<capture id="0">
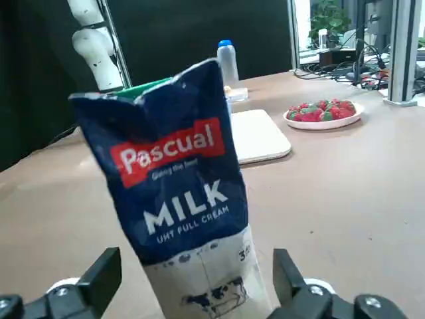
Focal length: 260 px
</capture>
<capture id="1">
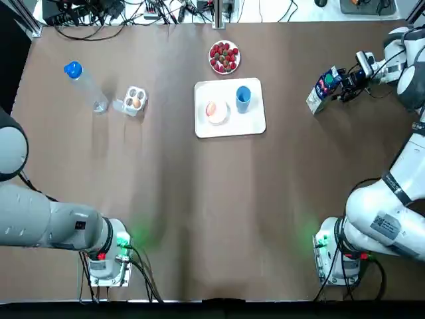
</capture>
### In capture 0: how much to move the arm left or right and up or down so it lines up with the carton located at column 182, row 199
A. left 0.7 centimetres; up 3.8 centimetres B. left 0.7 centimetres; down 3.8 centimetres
A

